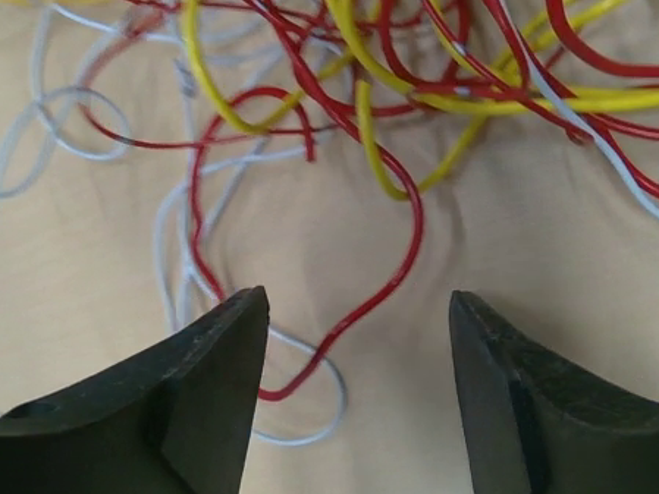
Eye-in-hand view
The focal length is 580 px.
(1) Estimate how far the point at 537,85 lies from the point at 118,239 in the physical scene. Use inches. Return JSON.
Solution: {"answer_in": 5.9}
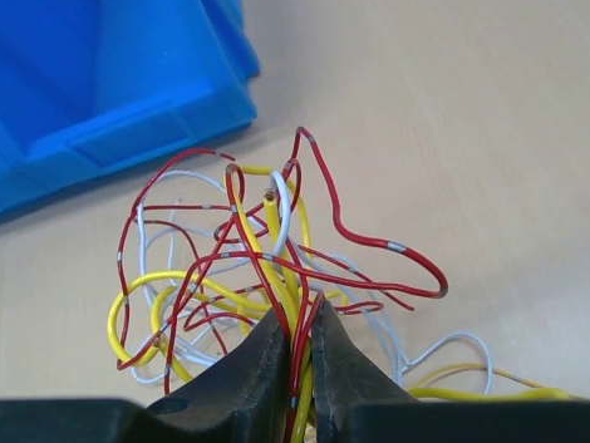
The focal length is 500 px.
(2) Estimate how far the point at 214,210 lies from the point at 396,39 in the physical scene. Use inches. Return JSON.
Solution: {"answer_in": 6.3}
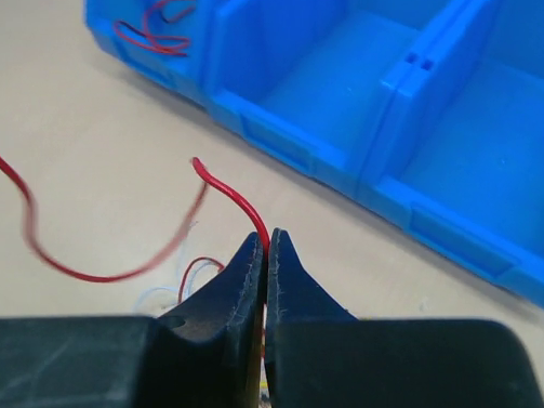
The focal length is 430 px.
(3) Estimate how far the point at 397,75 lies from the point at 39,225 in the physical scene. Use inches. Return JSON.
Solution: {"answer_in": 12.2}
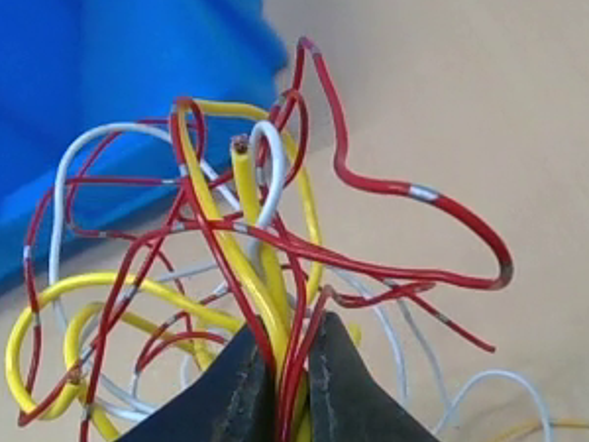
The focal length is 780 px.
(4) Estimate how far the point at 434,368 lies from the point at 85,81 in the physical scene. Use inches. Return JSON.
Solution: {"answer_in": 11.8}
